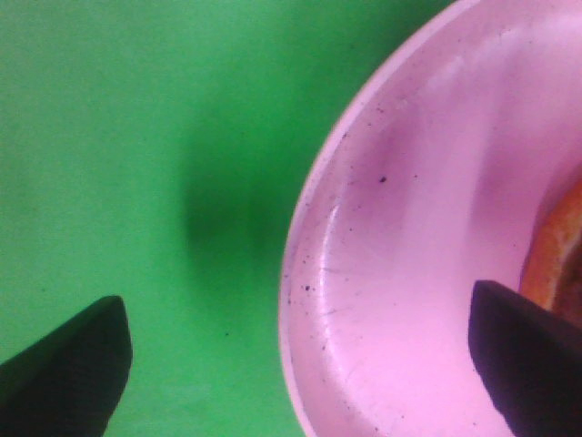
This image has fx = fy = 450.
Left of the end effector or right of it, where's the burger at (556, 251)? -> right
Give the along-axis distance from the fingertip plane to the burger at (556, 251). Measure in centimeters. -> 3.4 centimeters
